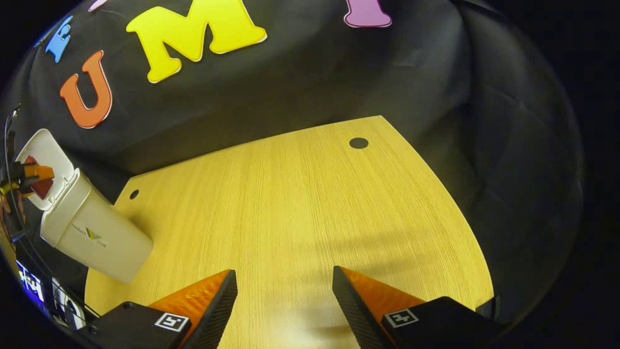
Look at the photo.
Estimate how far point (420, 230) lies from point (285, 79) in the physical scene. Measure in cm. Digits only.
54.4
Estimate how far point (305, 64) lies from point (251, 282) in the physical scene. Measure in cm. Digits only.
61.2
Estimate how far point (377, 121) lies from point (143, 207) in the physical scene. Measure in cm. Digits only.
88.6
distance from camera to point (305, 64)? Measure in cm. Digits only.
49.1
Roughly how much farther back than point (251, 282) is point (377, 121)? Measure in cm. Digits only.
34.4
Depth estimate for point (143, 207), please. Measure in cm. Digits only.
50.9
